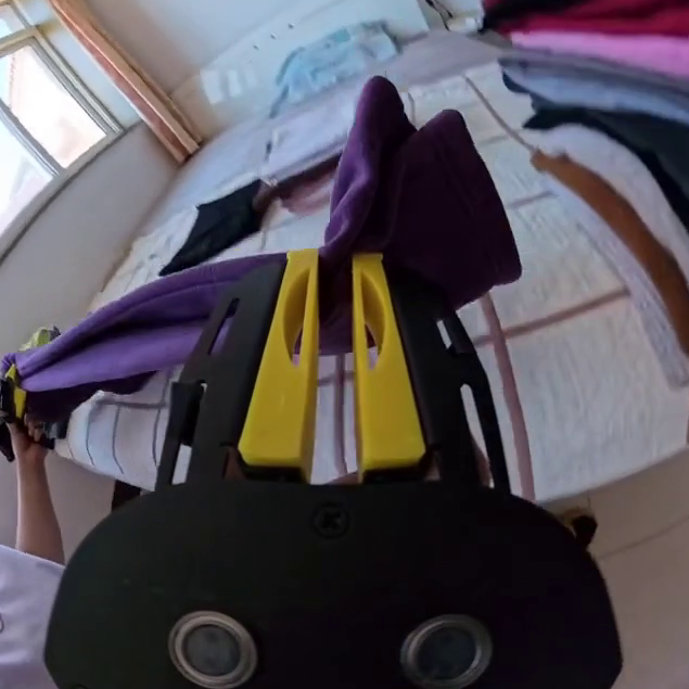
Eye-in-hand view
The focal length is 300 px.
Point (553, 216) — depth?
Approx. 31.6 cm.
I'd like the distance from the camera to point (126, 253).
Approx. 124.5 cm.
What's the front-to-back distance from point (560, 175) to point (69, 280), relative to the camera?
Approx. 79.6 cm.
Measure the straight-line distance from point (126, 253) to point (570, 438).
Approx. 172.9 cm.
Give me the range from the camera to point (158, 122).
Approx. 145.5 cm.
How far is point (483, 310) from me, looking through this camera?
Approx. 30.9 cm.
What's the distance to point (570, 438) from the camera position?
Approx. 22.8 cm.
